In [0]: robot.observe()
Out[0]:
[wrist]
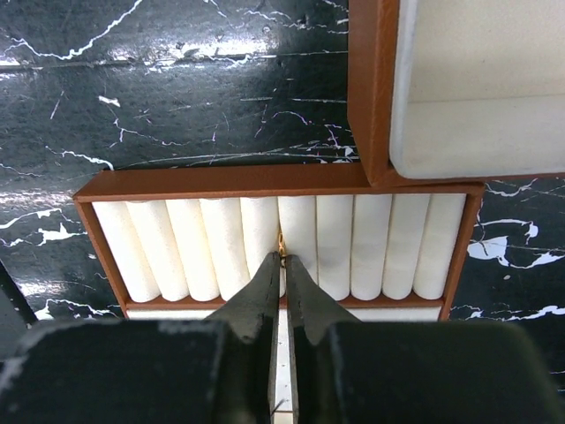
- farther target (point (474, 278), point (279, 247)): point (474, 278)
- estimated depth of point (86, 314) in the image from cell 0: 0.206 m
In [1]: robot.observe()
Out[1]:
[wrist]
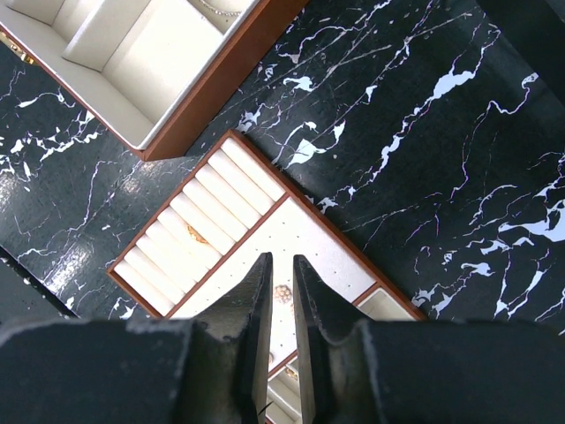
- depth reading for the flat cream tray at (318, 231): 0.246 m
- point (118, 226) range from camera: 0.293 m
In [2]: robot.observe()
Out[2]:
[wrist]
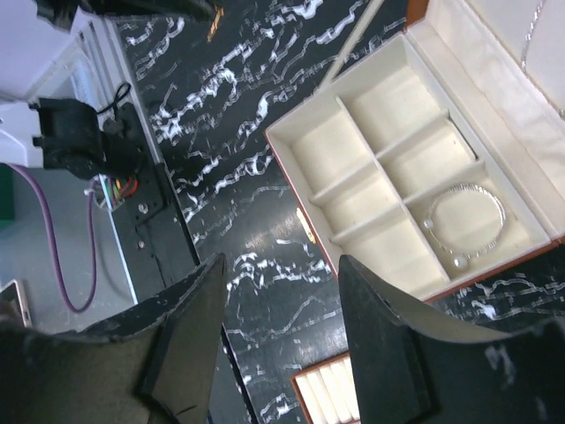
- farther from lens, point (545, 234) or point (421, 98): point (421, 98)
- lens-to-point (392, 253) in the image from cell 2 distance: 0.360 m
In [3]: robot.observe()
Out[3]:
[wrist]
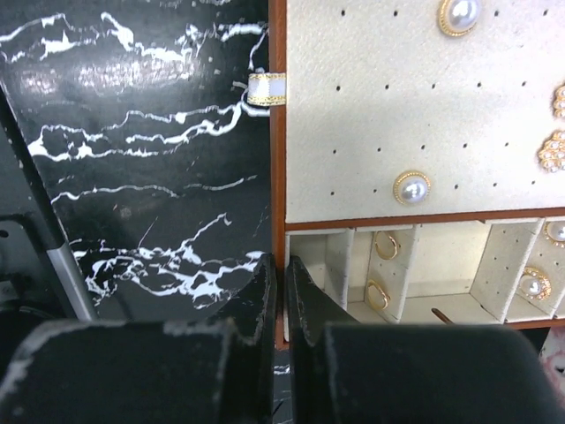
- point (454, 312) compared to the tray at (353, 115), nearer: the tray at (353, 115)
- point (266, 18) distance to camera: 0.219 m
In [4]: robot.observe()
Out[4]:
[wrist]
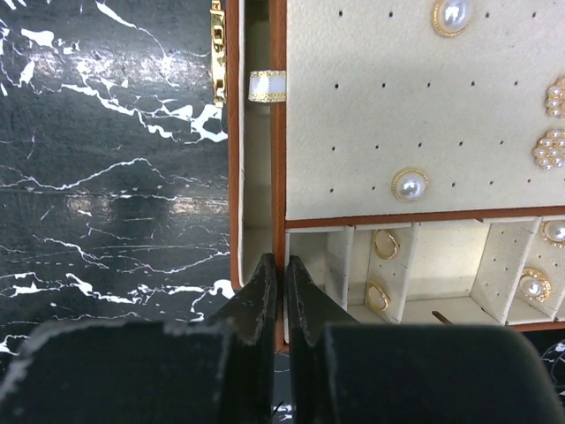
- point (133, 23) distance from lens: 0.171 m
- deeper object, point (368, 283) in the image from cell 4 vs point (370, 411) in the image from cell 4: point (368, 283) in the image from cell 4
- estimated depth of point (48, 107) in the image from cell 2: 0.405 m
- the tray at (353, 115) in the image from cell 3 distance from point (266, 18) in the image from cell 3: 0.152 m
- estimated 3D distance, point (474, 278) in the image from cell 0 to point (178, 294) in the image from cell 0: 0.148 m
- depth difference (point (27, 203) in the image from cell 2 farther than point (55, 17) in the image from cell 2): 0.455 m
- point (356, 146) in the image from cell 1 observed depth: 0.252 m
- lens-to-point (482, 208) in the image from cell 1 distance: 0.249 m
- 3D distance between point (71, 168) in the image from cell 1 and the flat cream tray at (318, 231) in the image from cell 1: 0.212 m
